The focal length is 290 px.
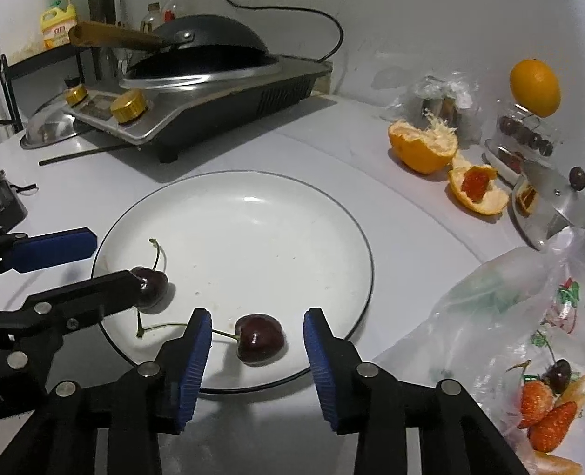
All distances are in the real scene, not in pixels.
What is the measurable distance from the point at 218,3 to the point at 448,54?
570 mm

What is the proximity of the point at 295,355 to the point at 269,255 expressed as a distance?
0.274 ft

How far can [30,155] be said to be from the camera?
0.354 m

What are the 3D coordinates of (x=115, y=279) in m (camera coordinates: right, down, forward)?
(-0.072, 0.017, 0.100)

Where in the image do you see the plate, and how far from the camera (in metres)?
(261, 224), 0.229 metres

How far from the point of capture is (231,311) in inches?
6.77

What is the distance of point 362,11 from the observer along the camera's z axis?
0.441m

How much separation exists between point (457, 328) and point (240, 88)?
322mm

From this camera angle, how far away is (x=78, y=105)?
0.326 metres

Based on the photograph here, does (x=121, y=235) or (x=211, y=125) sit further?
(x=211, y=125)

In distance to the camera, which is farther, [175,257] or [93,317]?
[175,257]

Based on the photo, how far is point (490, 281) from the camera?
0.464ft

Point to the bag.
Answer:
(541, 331)

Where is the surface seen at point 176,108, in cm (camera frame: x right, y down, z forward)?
(-11.2, -12.9, 24.6)

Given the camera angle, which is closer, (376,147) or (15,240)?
(15,240)

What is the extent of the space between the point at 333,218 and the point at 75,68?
125.3cm

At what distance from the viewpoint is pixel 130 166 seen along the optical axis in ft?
1.018

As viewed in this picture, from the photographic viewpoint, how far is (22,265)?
0.100 m

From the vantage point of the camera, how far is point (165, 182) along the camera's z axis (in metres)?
0.286
